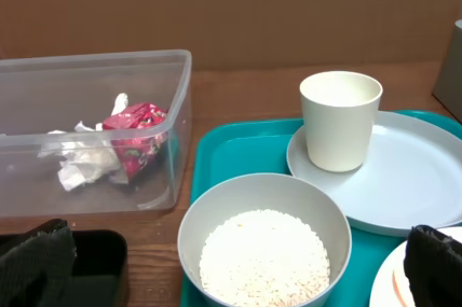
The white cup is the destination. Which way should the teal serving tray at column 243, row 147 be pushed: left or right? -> right
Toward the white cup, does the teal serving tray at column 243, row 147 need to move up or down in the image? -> up
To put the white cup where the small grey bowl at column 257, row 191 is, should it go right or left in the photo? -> left
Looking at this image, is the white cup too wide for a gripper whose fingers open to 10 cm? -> no
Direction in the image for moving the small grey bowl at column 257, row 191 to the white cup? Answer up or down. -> up
